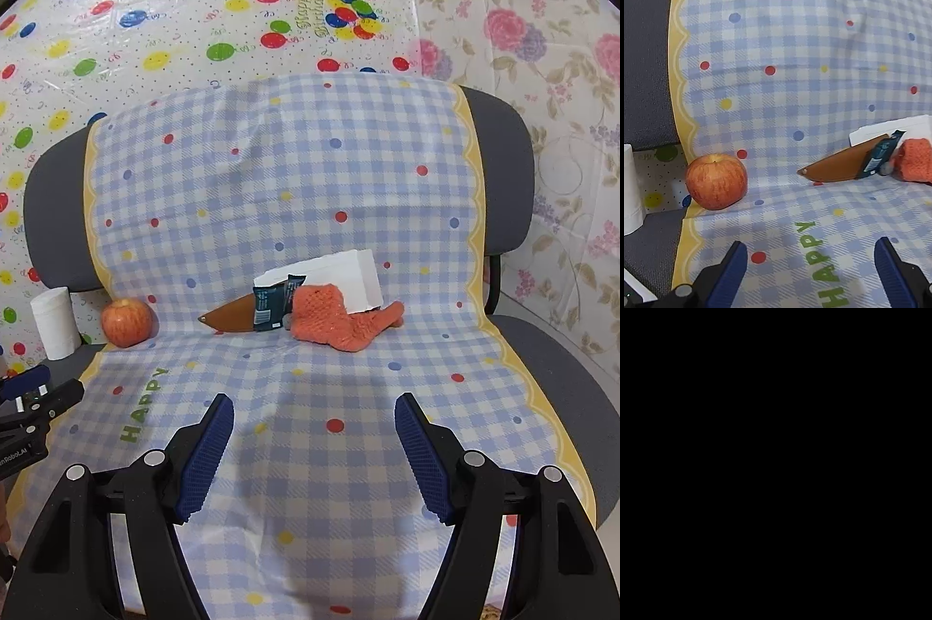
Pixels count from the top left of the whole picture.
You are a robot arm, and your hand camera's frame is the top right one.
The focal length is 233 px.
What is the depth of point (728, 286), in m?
0.09
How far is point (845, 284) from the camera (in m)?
0.19
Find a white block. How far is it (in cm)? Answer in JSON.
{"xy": [905, 127], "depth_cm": 35.1}
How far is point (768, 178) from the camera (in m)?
0.34
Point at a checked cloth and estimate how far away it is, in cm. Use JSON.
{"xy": [811, 83], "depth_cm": 28.6}
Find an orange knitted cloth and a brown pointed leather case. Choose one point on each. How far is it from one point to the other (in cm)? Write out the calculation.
Orange knitted cloth: pixel (922, 163), depth ≈ 31.7 cm
Brown pointed leather case: pixel (836, 169), depth ≈ 34.8 cm
Difference across the image ≈ 12.9 cm
Depth difference = 34.8 - 31.7 = 3.1 cm
Total distance = √(difference across the image² + depth difference²) = √(12.9² + 3.1²) = 13.3 cm
